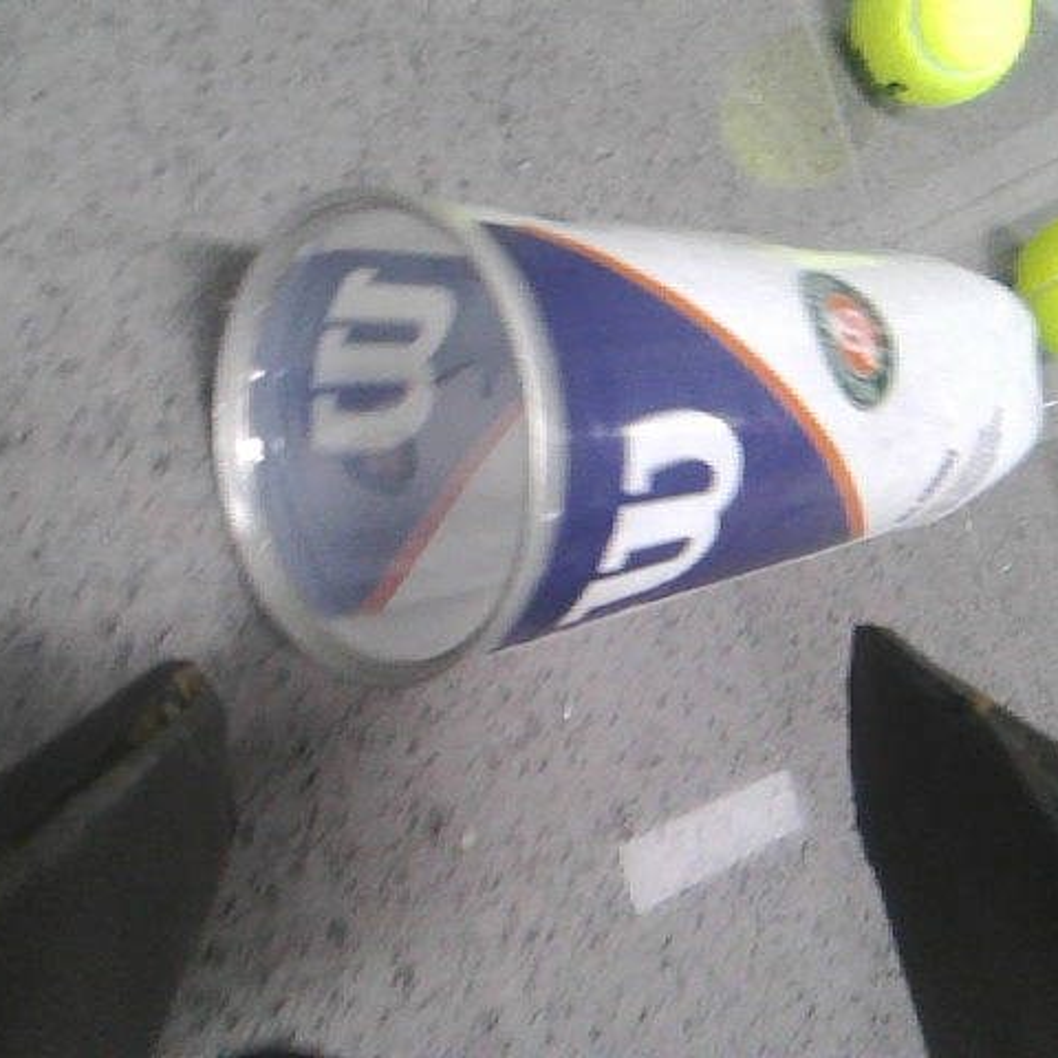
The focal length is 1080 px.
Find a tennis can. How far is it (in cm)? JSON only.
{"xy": [695, 364], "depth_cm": 15.5}
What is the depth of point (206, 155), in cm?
19.9
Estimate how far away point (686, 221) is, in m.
0.30
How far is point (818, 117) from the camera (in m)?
0.38
